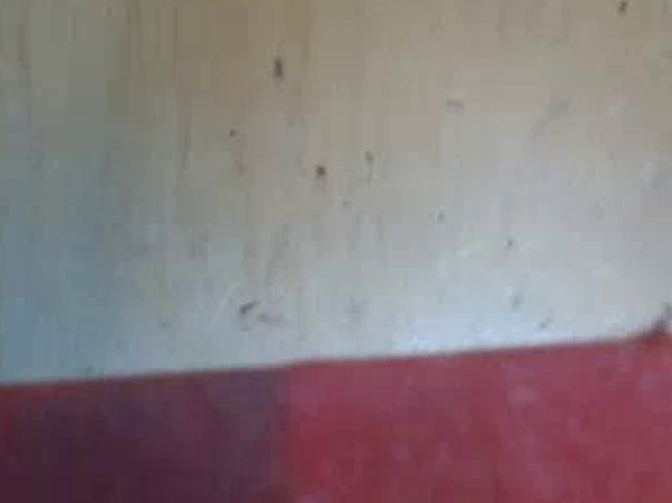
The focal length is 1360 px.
Distance between the table at (427, 50) and pixel (41, 12) please
a: 8.4 centimetres
b: 4.2 centimetres
Answer:
a
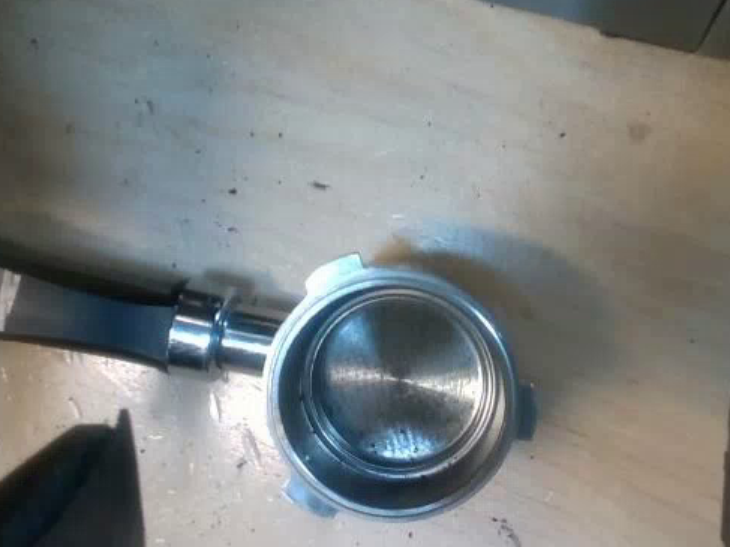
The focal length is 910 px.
Distance between the table at (144, 92) and the holder at (390, 406) please
a: 16.6 centimetres
b: 7.3 centimetres
c: 11.0 centimetres
Answer:
c
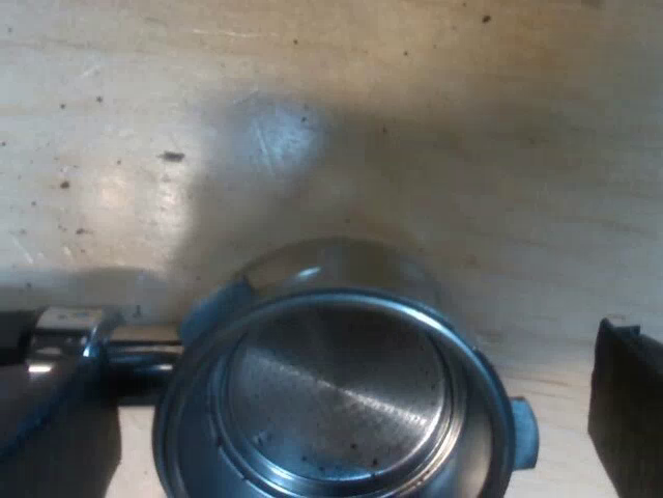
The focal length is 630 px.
Distance between pixel (387, 362) and pixel (600, 143) please
a: 5.9 centimetres
b: 3.0 centimetres
c: 11.7 centimetres
d: 22.9 centimetres
Answer:
a
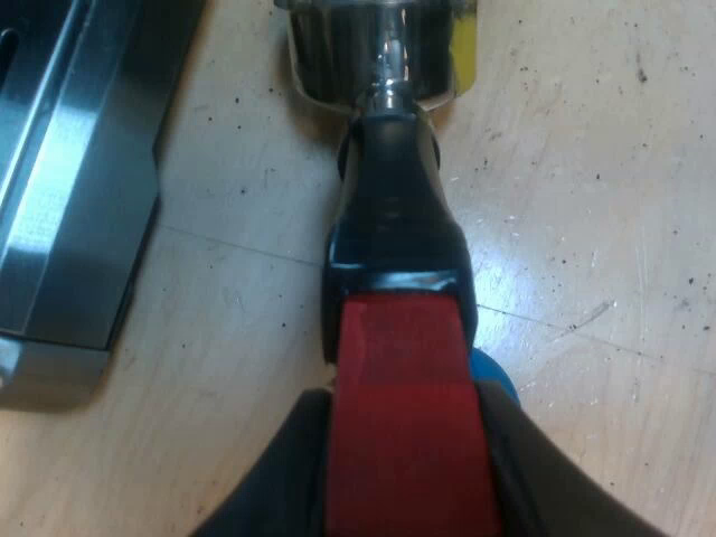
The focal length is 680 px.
Distance between the dark handle at (392, 213) and pixel (629, 414) please
a: 13.7 centimetres
b: 8.7 centimetres
c: 5.5 centimetres
Answer:
a
